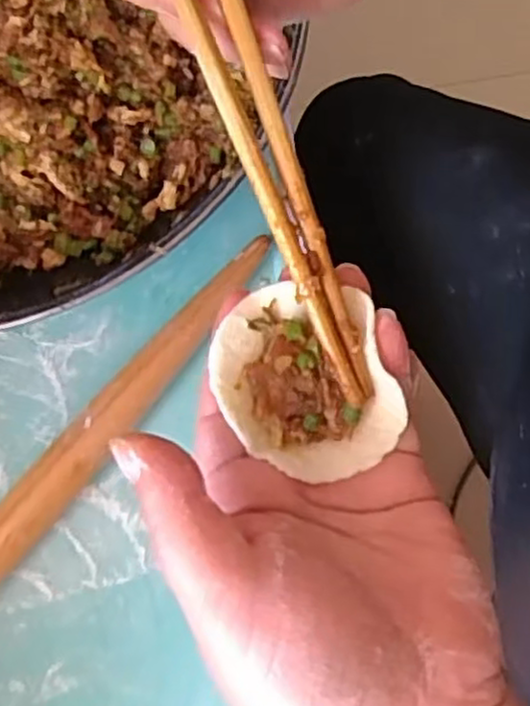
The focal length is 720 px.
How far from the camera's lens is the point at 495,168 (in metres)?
0.422

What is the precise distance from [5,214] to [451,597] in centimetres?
30.4

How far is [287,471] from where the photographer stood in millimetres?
227

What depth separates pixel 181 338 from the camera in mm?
385

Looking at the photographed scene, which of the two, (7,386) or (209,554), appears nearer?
(209,554)

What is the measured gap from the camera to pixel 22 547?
0.380 metres

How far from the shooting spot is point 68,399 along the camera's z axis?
0.408 meters

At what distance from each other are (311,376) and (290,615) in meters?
0.068

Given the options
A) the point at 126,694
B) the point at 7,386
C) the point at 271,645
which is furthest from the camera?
the point at 7,386

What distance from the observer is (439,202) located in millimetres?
442

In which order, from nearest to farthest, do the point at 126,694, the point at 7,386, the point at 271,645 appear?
the point at 271,645 → the point at 126,694 → the point at 7,386

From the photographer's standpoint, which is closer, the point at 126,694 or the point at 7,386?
the point at 126,694

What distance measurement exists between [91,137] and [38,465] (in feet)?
0.538

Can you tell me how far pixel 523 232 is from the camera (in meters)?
0.408

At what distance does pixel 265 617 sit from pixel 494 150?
1.129 ft

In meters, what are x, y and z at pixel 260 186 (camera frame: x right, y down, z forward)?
(-0.001, -0.052, 0.216)

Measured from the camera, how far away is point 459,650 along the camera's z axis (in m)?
0.197

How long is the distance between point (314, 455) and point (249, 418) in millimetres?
23

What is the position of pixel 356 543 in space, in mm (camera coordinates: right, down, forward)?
(28, 53, 222)

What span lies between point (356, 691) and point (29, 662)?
0.820 feet

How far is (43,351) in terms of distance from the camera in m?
0.416

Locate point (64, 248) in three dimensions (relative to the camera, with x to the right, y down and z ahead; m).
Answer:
(-0.105, -0.060, 0.404)

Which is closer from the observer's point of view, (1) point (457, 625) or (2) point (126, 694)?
(1) point (457, 625)
